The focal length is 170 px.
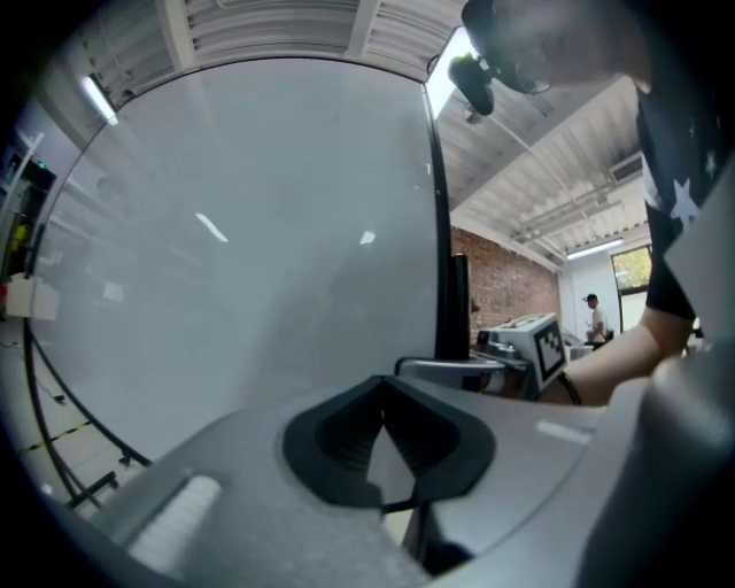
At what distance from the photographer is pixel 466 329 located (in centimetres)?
17.2

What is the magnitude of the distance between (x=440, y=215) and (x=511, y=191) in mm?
2222

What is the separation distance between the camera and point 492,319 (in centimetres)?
176.1

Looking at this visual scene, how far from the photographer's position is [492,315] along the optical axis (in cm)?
177.1

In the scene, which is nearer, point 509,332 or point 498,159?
point 509,332

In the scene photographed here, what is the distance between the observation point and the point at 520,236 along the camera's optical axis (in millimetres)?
1890

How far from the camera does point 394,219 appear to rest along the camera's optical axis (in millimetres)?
177

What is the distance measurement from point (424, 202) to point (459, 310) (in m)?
0.132

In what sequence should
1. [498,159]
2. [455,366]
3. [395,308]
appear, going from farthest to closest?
[498,159] > [395,308] > [455,366]

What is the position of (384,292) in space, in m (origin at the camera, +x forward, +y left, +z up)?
(0.166, -0.012, 0.000)

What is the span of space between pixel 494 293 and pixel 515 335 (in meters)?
2.146

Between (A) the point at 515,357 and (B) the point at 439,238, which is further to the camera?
(B) the point at 439,238

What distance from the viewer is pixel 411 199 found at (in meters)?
0.185

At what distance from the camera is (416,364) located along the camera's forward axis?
0.144 metres

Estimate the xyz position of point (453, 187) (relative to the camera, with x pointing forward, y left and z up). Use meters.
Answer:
(1.692, -0.927, 1.187)

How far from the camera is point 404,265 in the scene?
0.175m

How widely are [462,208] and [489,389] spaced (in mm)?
2240
